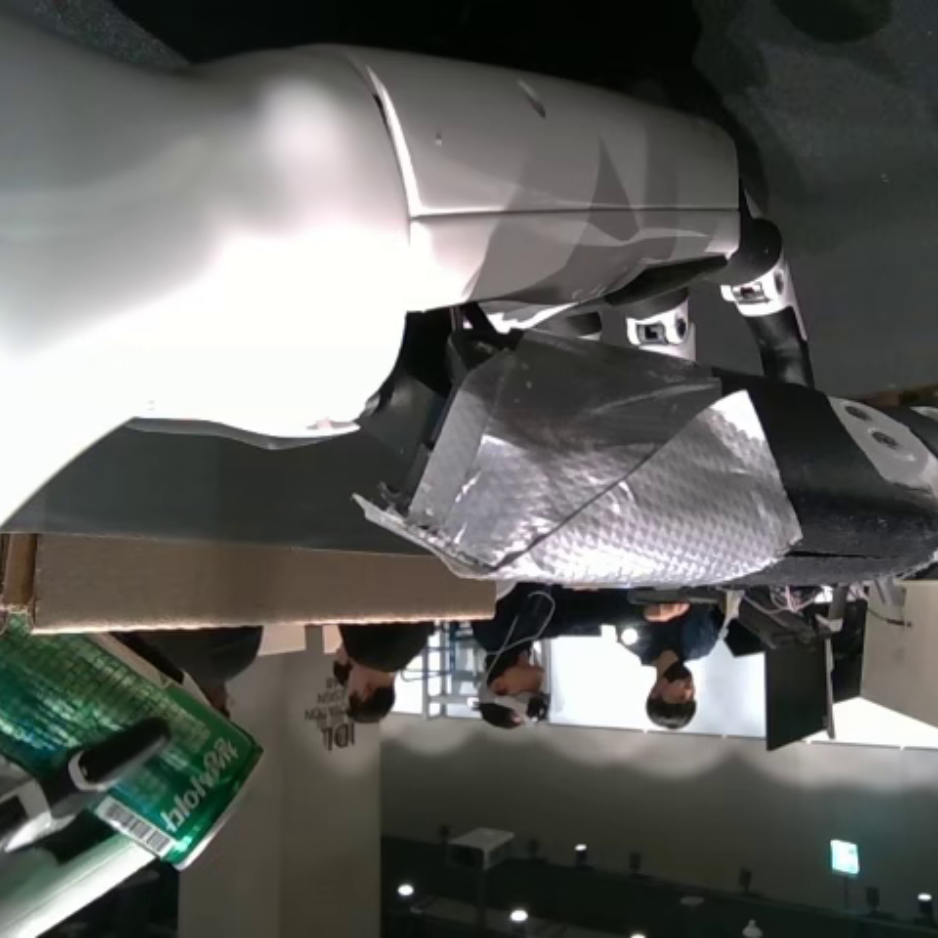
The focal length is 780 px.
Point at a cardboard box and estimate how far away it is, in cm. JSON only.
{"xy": [73, 585], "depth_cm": 18.2}
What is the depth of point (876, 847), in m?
3.323
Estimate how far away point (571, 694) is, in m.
3.796
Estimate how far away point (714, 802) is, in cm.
353.9
